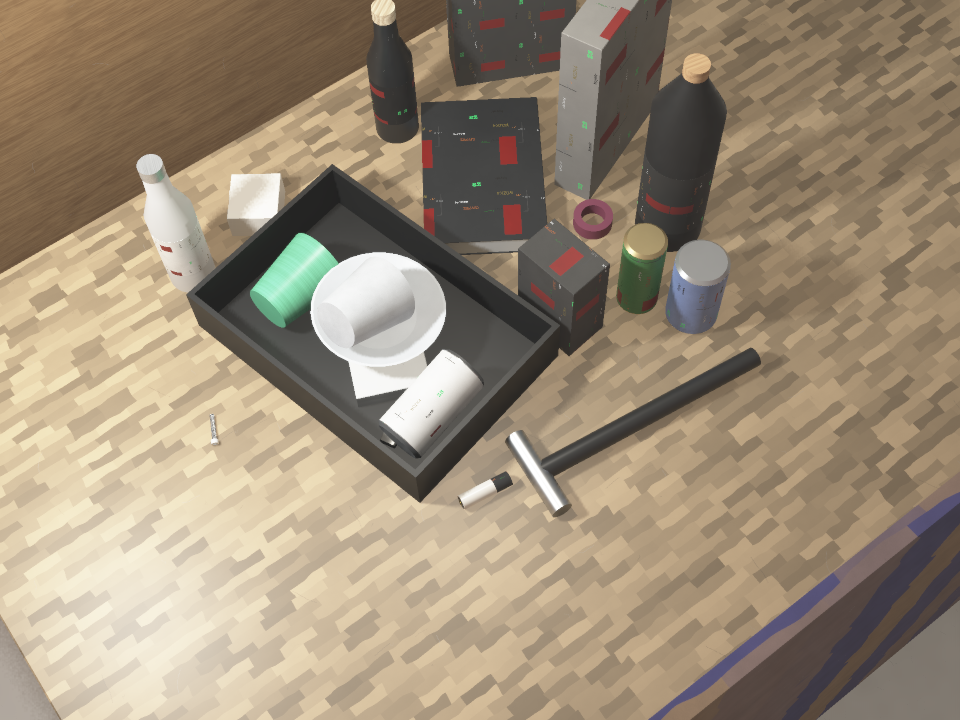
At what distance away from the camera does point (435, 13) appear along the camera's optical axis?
217.3 centimetres

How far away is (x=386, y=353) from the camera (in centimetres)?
156.0

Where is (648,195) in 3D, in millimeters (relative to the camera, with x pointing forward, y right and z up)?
(1612, 211, 206)

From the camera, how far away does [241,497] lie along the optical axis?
5.033 ft

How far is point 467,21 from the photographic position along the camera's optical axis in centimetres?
172.2

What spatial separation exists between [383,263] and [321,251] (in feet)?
0.356

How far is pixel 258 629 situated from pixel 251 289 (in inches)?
17.82

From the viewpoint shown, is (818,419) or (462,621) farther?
(818,419)

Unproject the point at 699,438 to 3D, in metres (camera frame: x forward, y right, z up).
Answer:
(1.558, 0.265, -0.095)

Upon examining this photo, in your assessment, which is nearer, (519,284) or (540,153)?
(519,284)

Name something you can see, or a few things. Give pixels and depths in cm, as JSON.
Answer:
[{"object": "cup", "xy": [292, 280], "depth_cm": 158.5}, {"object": "bottle", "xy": [681, 153], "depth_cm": 150.9}]

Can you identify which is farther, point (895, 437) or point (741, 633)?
point (895, 437)

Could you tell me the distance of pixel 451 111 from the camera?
69.75 inches

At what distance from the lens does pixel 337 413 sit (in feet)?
4.925

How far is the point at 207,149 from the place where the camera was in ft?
6.765

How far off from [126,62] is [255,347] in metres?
0.541

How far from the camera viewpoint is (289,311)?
5.213 feet

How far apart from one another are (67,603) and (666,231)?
85.4cm
